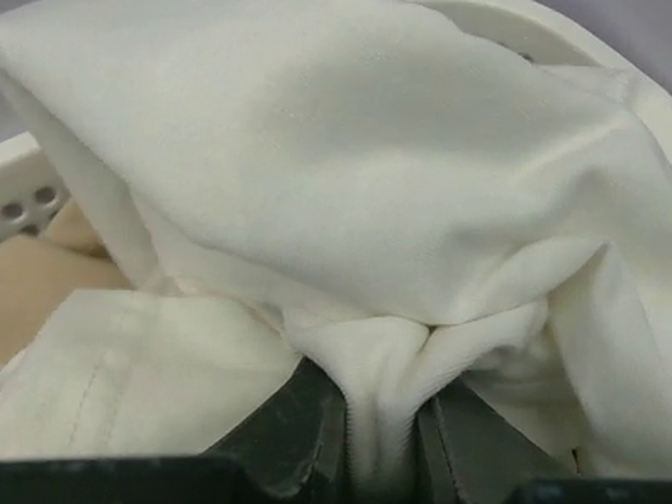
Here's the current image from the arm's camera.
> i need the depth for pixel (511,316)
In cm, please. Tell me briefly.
Close to 10.5cm.
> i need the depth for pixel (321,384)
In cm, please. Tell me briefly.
Close to 10.6cm.
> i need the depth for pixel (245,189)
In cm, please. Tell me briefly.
Close to 10.1cm.
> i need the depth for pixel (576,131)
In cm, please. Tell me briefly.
Close to 10.6cm.
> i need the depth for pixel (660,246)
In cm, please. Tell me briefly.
Close to 10.6cm.
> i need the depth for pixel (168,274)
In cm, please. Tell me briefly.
Close to 13.2cm.
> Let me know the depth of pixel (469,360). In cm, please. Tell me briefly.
Looks like 10.0cm.
